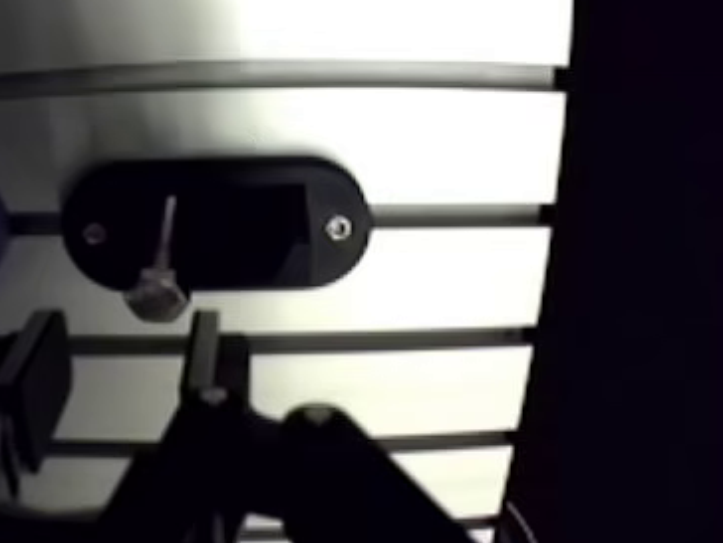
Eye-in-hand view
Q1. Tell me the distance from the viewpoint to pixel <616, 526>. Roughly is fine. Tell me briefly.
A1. About 1736 mm.

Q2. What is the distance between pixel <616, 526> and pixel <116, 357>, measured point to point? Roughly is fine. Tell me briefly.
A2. approx 1737 mm

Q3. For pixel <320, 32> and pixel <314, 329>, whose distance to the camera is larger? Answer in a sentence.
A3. Pixel <314, 329> is further.

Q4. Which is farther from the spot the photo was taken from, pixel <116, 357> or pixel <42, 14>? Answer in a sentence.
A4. Pixel <116, 357> is farther.

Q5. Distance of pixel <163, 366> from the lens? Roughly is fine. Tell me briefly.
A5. Maybe 279 mm.

